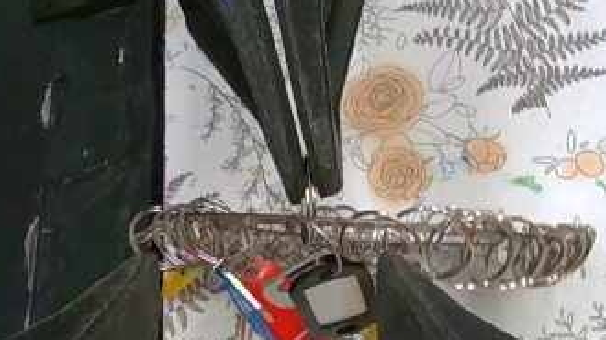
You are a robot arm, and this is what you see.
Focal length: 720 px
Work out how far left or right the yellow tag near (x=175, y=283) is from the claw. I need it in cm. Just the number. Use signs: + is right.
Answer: -4.4
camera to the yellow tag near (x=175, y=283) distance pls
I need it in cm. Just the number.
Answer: 33.4
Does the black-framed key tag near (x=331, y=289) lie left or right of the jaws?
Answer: right
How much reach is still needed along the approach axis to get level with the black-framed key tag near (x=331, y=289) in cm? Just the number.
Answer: 1.5
